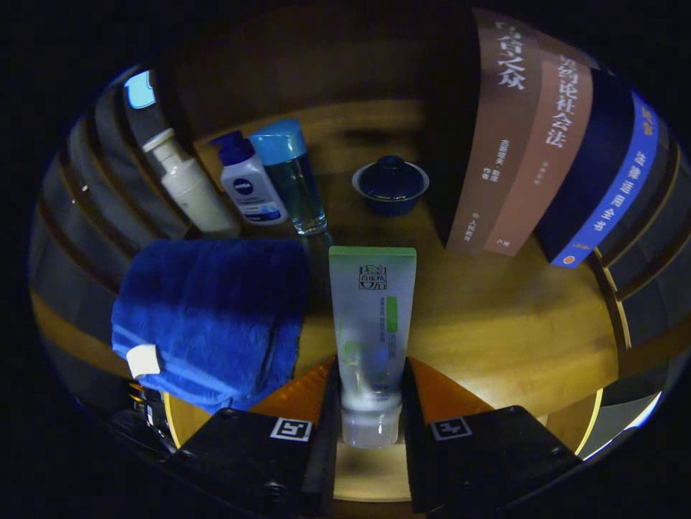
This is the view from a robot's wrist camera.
I need to know which is nearer the camera, the point at (360, 94) or the point at (452, 365).
a. the point at (360, 94)
b. the point at (452, 365)
Answer: b
I need to know which is nearer the camera, the point at (231, 331) or the point at (309, 119).
a. the point at (231, 331)
b. the point at (309, 119)
Answer: a
I need to know which is nearer the camera, the point at (289, 304) or the point at (173, 233).
a. the point at (173, 233)
b. the point at (289, 304)
Answer: b
Can you tell how far the point at (481, 356) is from the camera?
a. 3cm
b. 14cm
c. 7cm
Answer: b
If I drew a straight line from the point at (452, 365) to the point at (289, 304), how long would it be?
a. 13cm
b. 26cm
c. 51cm
Answer: a
